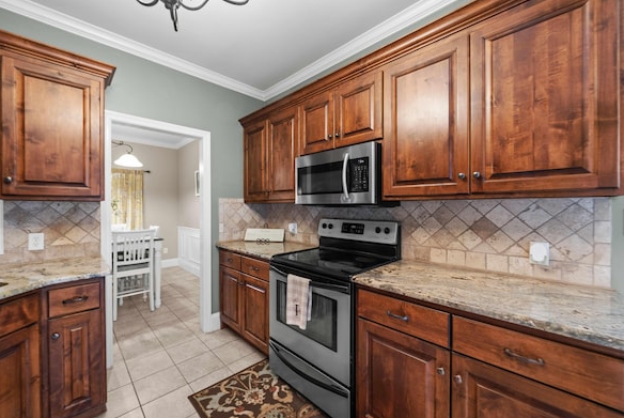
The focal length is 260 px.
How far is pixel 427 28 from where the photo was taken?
59.6 inches

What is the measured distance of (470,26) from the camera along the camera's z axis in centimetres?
139

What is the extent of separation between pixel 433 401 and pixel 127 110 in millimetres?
2958

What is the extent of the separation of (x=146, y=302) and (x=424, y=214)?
375cm

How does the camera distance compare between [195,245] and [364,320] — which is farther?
[195,245]

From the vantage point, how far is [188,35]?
2.17 metres

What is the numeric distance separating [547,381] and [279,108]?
2.48m

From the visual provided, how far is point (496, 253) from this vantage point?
5.24ft

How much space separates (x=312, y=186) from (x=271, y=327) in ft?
3.84

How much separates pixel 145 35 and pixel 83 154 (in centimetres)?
118

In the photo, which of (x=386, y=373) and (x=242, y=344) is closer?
(x=386, y=373)

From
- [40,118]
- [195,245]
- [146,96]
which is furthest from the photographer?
[195,245]

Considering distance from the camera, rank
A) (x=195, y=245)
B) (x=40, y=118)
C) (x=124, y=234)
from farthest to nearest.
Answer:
1. (x=195, y=245)
2. (x=124, y=234)
3. (x=40, y=118)

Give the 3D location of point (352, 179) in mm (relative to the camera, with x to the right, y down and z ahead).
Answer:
(278, -211, 1856)

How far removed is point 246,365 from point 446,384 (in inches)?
63.5

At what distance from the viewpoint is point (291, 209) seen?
2933 mm

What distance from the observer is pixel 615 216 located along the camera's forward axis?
4.18ft

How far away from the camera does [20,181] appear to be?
155cm

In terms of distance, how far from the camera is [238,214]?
119 inches

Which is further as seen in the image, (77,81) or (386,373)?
(77,81)

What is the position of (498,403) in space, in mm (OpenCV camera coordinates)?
(724, 758, 1040)

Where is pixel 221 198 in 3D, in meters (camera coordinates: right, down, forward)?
(-1.01, -0.12, 2.89)

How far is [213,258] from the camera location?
2.78 m
